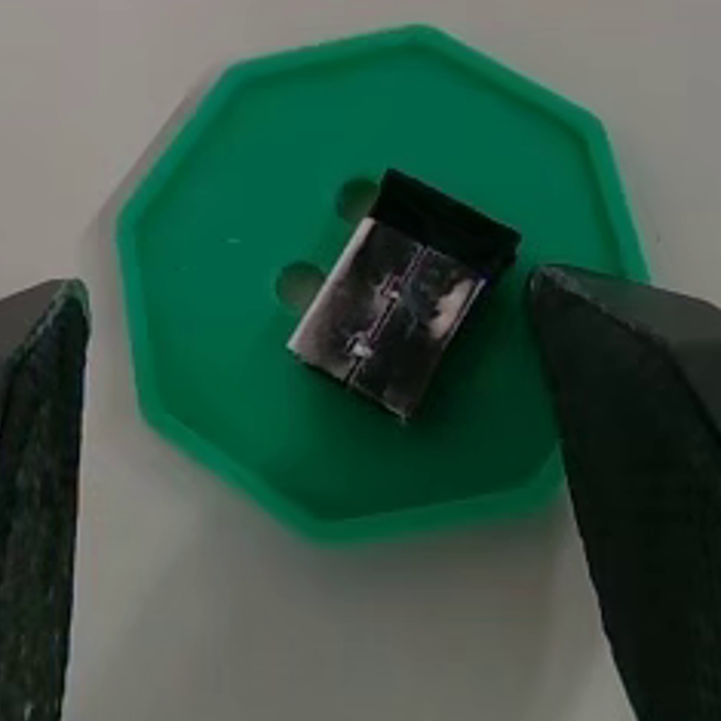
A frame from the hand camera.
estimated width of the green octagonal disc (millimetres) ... 46
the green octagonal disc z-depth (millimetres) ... 113
